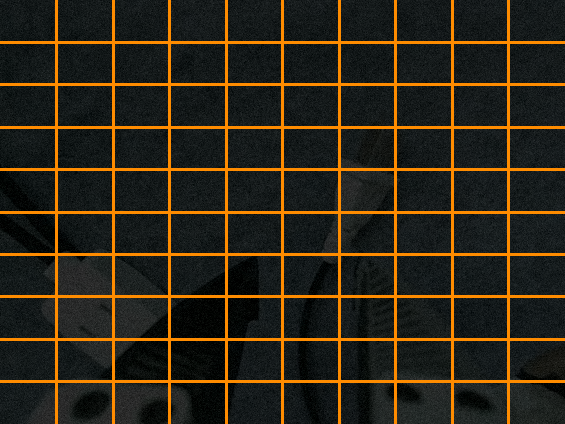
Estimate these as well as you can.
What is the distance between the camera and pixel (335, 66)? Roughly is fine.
15cm
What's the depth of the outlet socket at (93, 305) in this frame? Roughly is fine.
15cm
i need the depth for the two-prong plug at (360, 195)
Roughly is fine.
14cm
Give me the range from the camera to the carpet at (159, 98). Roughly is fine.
16cm
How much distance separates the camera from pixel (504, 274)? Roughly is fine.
16cm
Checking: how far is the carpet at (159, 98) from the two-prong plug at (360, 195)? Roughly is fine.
9cm
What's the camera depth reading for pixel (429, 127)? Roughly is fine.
15cm
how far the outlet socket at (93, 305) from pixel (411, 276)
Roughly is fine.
12cm
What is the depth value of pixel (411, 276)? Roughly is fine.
16cm
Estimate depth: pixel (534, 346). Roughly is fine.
17cm
